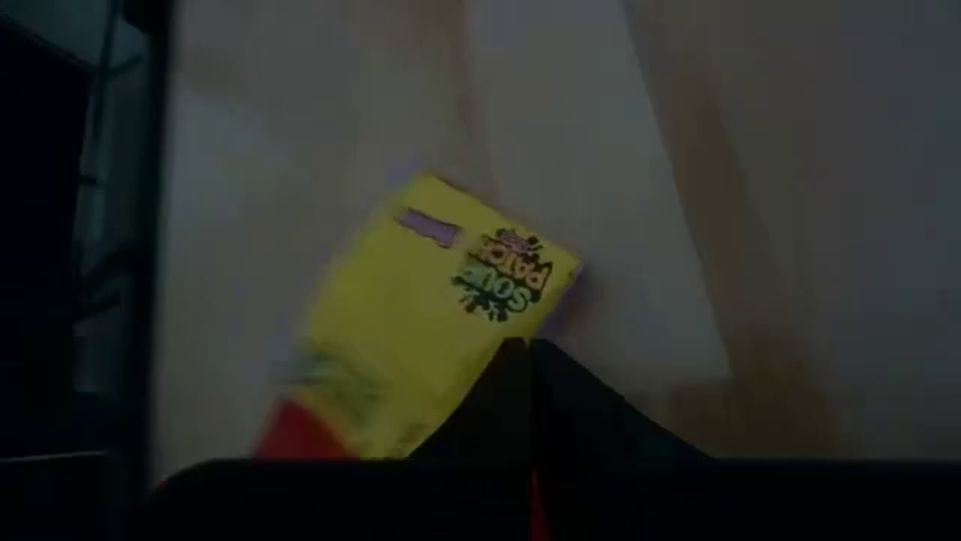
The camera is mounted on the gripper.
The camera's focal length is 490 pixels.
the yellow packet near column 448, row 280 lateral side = left
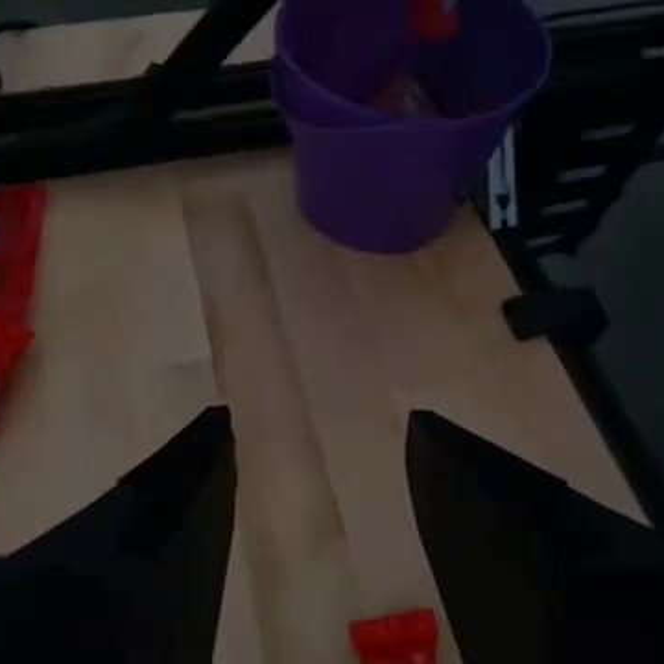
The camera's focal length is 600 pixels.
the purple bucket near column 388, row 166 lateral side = right
